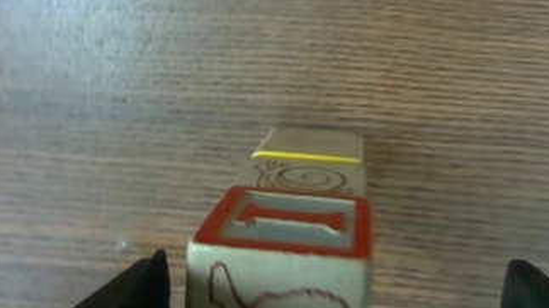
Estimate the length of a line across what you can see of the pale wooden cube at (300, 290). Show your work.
True span ≈ 3.0 cm
Endpoints: (187, 288), (368, 292)
Span in the image = √((368 - 187)² + (292 - 288)²) = 181 px
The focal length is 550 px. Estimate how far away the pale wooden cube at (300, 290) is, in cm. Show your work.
Distance = focal length · true span / span in the image = 550 · 3.0 / 181 = 9.1 cm
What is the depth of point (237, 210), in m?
0.103
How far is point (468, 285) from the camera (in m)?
0.182
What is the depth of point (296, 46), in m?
0.175
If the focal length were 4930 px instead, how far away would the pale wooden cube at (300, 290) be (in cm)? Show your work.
Distance = focal length · true span / span in the image = 4930 · 3.0 / 181 = 81.7 cm
